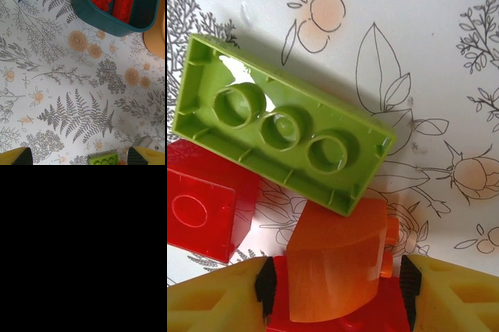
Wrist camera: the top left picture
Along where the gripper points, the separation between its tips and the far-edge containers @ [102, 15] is 226 millimetres.
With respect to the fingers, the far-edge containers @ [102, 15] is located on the right.
